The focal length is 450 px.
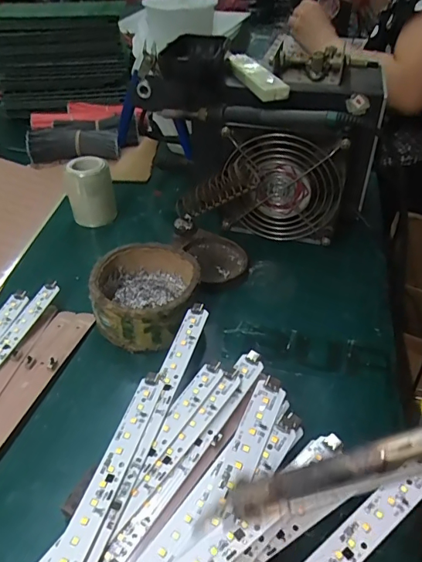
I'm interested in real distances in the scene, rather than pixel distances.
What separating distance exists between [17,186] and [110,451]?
358 mm

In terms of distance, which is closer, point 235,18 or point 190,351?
point 190,351

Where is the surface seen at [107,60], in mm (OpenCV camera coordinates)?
(-144, -308, 621)

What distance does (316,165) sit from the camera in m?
0.385

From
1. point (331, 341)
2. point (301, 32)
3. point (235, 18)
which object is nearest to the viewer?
point (331, 341)

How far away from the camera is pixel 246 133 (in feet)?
1.271

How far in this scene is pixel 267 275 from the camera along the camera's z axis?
494mm

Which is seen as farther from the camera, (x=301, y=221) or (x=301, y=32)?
(x=301, y=32)

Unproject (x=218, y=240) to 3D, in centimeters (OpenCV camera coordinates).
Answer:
(0.7, -4.0, 43.8)

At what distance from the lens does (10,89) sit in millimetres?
637

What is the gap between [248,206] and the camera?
1.432 ft

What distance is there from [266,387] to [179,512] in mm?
84

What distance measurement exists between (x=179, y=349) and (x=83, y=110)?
45.5 cm

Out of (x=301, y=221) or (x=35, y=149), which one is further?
(x=35, y=149)

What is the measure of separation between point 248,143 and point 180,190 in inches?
6.09

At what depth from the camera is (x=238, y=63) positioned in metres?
0.417

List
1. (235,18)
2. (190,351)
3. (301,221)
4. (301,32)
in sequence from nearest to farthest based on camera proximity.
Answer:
(190,351) < (301,221) < (301,32) < (235,18)

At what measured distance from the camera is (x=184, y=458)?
260 millimetres

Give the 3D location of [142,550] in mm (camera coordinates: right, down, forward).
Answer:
(-35, 138, 228)

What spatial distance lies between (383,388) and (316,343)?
0.059m

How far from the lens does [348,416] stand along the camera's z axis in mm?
307

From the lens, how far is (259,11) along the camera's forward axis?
3.011 ft

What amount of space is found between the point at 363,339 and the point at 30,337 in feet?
0.866
